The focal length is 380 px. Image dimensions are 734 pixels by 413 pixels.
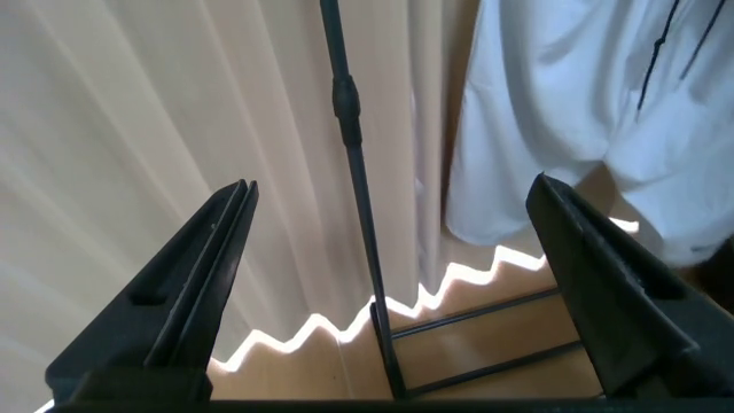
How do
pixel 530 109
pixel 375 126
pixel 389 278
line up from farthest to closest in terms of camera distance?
pixel 389 278 > pixel 375 126 > pixel 530 109

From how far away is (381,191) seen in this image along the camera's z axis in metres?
0.87

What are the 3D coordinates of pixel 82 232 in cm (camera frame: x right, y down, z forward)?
(-52.6, 4.8, 71.0)

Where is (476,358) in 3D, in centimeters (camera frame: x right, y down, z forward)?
(33.6, 44.0, 108.8)

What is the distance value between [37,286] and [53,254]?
0.11m

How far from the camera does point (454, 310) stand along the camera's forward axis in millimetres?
1183

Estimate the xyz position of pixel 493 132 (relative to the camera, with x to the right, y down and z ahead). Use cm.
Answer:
(21.3, -12.0, 60.3)

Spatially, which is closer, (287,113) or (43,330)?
(287,113)

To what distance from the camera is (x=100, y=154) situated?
631 millimetres

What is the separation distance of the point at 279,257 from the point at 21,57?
595 mm

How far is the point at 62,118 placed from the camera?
572mm

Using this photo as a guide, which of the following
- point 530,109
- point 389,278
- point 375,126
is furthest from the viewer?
point 389,278

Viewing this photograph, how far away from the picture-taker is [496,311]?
1164mm

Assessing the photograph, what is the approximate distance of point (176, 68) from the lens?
1.801 feet

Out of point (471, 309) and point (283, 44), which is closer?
point (283, 44)

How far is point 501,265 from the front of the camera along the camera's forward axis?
1262 millimetres

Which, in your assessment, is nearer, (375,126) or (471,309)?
(375,126)

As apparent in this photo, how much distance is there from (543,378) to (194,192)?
1001 mm

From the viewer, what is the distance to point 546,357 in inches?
41.52

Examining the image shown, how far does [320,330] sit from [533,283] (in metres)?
0.70

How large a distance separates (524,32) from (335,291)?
2.665 ft

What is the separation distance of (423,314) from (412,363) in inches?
6.06

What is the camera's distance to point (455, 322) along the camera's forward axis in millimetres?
1161
